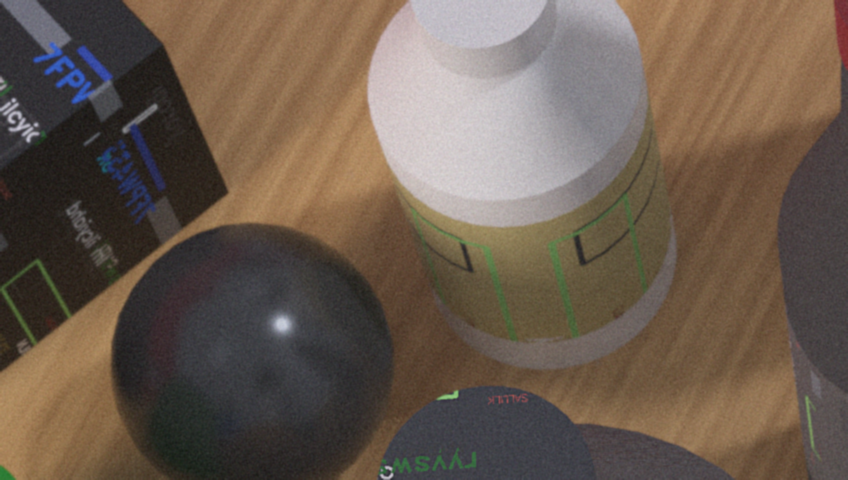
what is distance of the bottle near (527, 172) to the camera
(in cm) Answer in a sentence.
The distance between the lens and the bottle near (527, 172) is 71.8cm.

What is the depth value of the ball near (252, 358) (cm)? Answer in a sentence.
The z-distance from the camera to the ball near (252, 358) is 74.1cm.

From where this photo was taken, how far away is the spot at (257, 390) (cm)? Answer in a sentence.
Seen from the camera, the spot at (257, 390) lies at a depth of 74.2cm.

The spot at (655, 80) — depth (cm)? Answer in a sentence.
The spot at (655, 80) is at a depth of 83.1cm.

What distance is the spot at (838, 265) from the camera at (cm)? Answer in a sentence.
Along the camera's viewing axis, the spot at (838, 265) is 62.7cm out.

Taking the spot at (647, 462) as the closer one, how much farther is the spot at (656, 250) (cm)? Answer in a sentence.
From the viewpoint, the spot at (656, 250) is farther than the spot at (647, 462) by approximately 27.6cm.

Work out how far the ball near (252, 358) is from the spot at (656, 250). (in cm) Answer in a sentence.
Going straight from the ball near (252, 358) to the spot at (656, 250) covers 10.4cm.

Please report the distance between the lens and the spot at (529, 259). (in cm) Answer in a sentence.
The z-distance from the camera to the spot at (529, 259) is 74.7cm.

